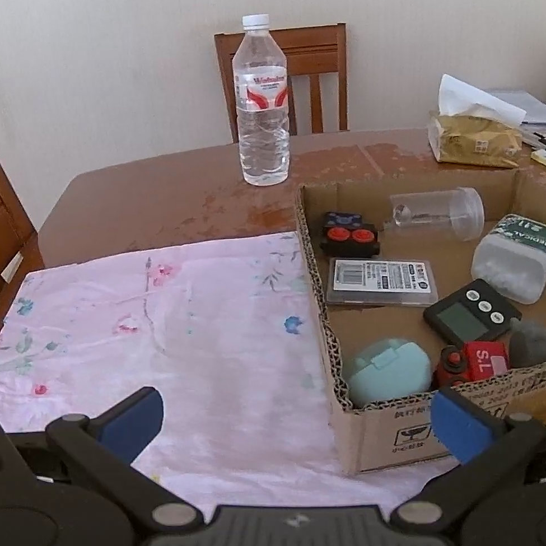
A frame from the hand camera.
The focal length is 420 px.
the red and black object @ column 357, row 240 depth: 35.1 centimetres
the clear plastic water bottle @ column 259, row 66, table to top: 20.3 centimetres
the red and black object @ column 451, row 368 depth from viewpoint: 24.3 centimetres
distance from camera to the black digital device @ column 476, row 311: 29.6 centimetres
